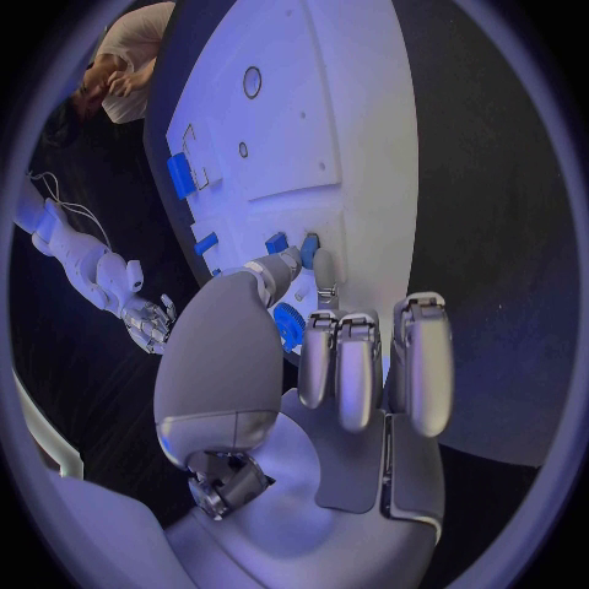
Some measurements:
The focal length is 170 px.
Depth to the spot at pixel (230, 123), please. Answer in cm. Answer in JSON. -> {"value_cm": 12.2}
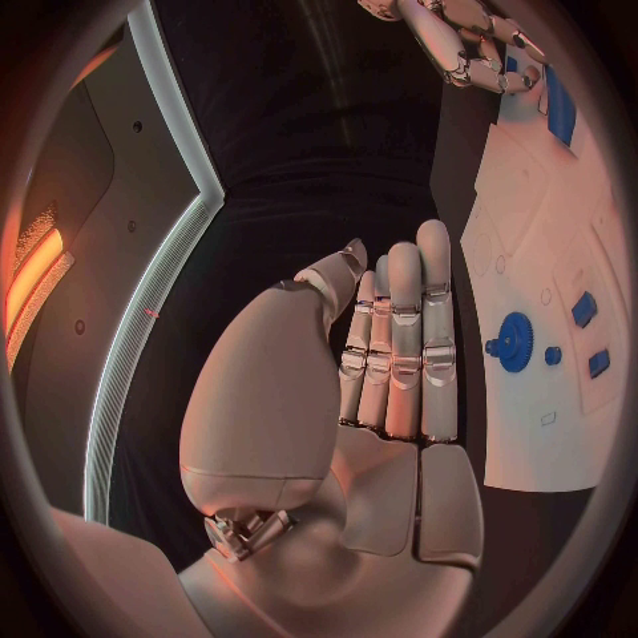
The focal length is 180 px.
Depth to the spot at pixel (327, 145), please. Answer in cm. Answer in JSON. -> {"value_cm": 83.0}
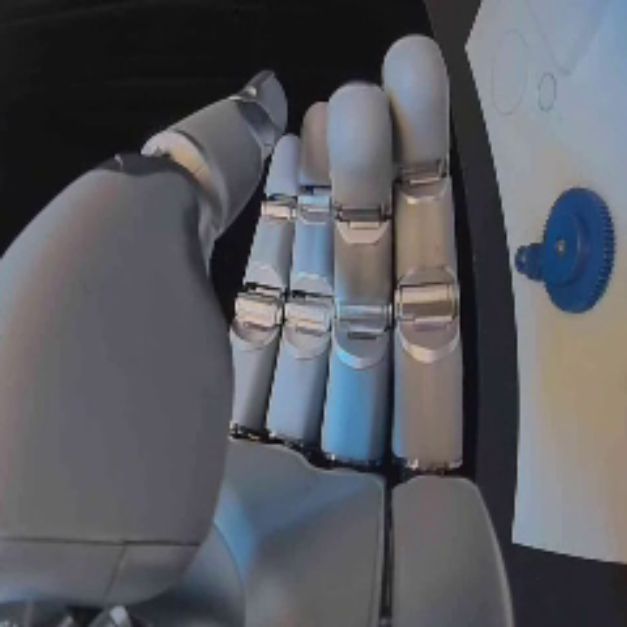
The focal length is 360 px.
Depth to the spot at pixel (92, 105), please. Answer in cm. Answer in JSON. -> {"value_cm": 70.7}
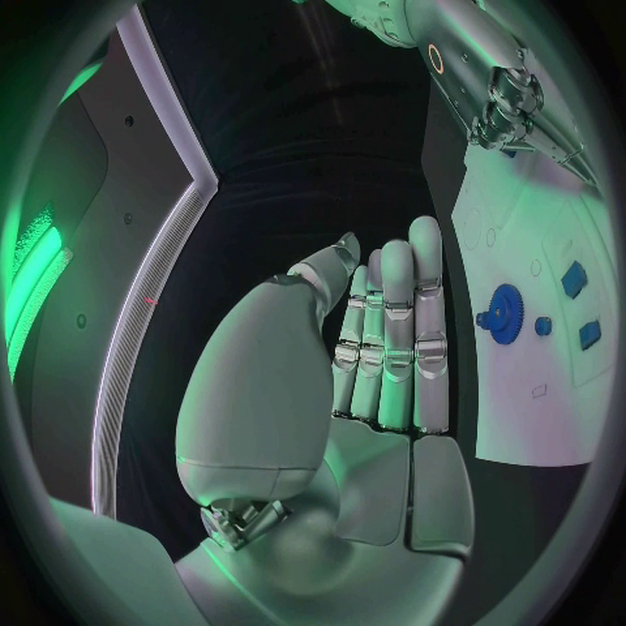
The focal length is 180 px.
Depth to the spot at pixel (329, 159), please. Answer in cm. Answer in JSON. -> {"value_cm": 88.1}
